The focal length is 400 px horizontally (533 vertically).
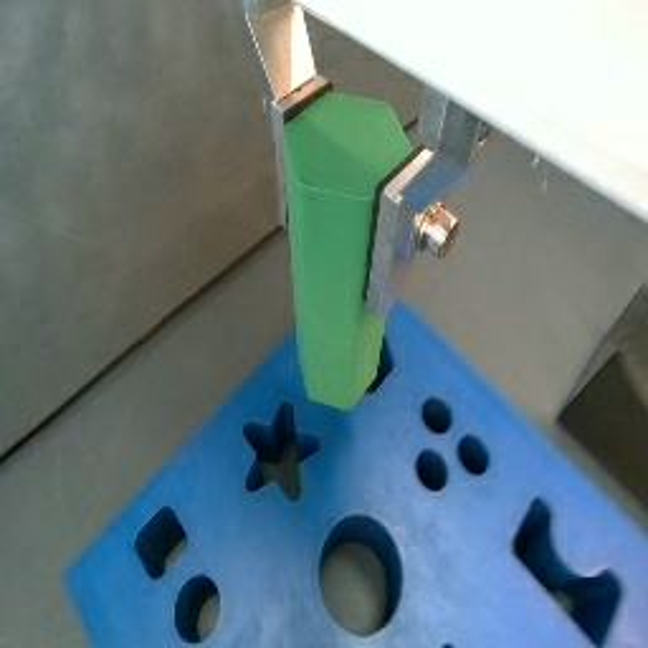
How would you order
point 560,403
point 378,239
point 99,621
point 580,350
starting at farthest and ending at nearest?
point 580,350 → point 560,403 → point 99,621 → point 378,239

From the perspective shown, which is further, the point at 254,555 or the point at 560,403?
the point at 560,403

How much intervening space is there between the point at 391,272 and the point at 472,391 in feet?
0.481

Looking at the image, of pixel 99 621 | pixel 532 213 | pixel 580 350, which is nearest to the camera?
pixel 99 621

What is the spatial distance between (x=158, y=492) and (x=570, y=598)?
24.2cm

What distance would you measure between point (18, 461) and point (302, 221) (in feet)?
0.877

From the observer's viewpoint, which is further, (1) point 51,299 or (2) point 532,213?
(2) point 532,213

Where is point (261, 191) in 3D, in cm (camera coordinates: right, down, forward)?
(-4.8, -9.0, 34.9)

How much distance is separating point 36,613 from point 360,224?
0.260 meters

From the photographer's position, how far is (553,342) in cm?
32.0

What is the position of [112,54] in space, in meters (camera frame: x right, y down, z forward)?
(-0.145, -0.145, 0.279)

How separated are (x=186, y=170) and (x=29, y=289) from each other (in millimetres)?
127

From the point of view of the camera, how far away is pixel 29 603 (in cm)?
23.6

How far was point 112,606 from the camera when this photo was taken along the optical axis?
0.192m

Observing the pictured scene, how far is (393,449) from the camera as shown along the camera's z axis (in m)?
0.228

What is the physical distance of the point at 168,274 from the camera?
1.028 ft

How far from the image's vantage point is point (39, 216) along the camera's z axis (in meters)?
0.264

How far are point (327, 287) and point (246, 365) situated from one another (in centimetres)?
18.0

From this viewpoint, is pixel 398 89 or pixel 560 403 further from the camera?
pixel 398 89

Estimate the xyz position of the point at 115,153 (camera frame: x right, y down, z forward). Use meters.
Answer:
(-0.146, -0.095, 0.286)

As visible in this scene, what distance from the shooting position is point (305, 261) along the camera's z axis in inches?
5.34

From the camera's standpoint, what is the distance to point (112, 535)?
0.206 metres

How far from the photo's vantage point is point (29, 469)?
0.887 ft
